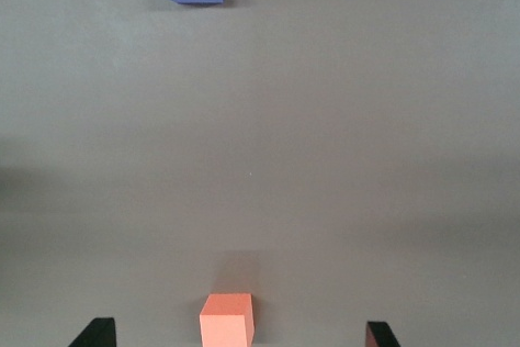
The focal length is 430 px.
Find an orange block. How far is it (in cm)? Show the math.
Location: (227, 325)
Endpoints: (200, 325), (253, 325)
Size in the image = 253 − 200 = 53 px
Physical size ≈ 7.3 cm
Distance = focal length × physical size ÷ size in the image = 430 × 7.3 ÷ 53 = 59.2 cm
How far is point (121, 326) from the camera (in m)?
0.635
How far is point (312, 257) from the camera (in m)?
0.585
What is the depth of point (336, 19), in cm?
51.2
